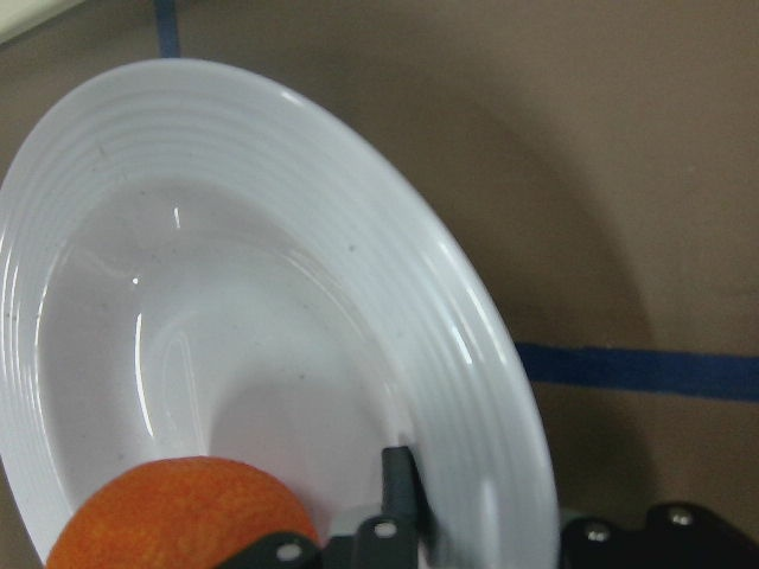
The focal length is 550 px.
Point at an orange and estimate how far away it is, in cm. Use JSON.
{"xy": [187, 512], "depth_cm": 14.5}
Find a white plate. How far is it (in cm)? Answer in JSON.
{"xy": [230, 283], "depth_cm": 17.3}
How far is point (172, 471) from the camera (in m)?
0.160
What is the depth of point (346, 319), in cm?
15.1
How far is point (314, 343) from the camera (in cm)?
16.3
